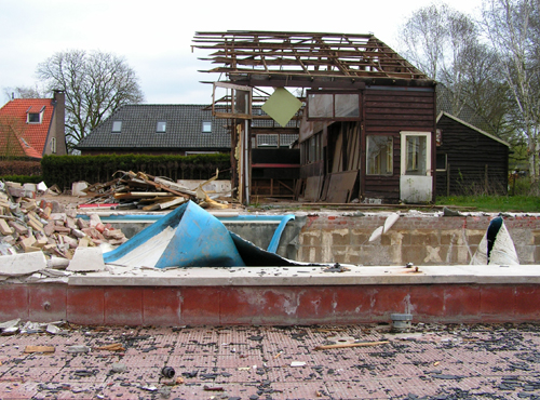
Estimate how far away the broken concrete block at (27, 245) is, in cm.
580.5
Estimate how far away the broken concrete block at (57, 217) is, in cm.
731.6
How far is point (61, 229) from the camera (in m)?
7.016
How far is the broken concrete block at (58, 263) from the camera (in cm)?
490.6
